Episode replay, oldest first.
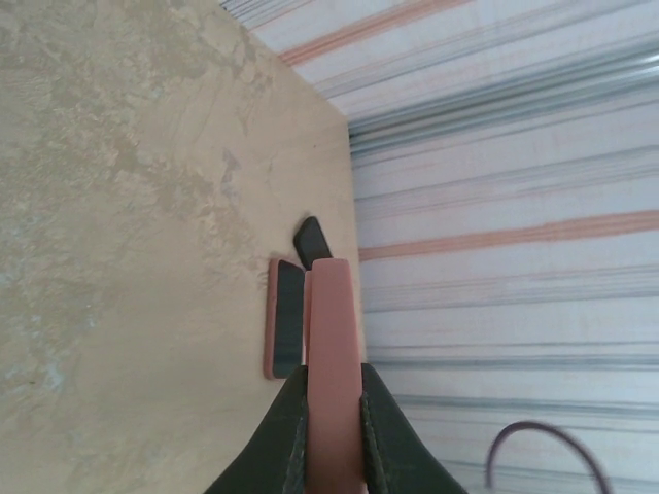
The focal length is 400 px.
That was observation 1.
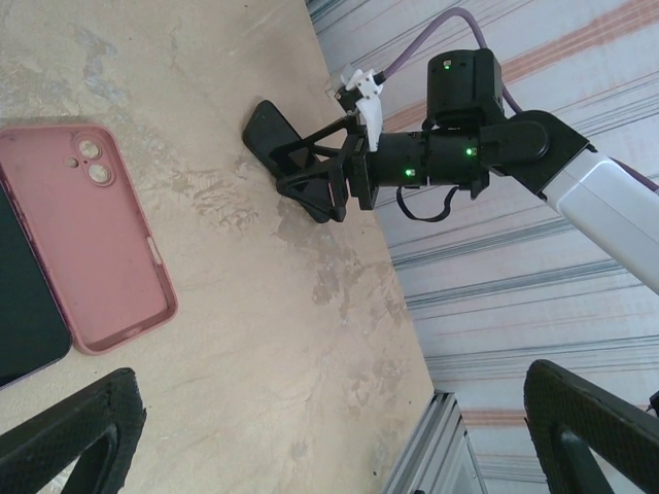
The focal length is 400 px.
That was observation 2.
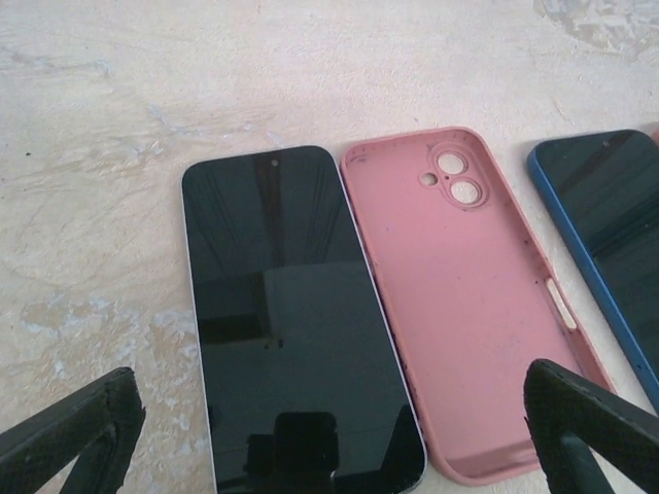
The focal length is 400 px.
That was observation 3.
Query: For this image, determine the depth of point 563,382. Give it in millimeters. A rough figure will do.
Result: Point 563,382 sits about 78 mm away.
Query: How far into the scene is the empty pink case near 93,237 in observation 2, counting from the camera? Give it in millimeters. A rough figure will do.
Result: 272 mm or so.
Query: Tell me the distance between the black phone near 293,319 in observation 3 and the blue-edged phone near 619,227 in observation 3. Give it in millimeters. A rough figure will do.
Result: About 157 mm, straight-line.
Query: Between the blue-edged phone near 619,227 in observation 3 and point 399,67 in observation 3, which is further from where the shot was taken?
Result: That's point 399,67 in observation 3.
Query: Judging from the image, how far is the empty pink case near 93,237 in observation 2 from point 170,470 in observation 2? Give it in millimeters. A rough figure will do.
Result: Around 170 mm.
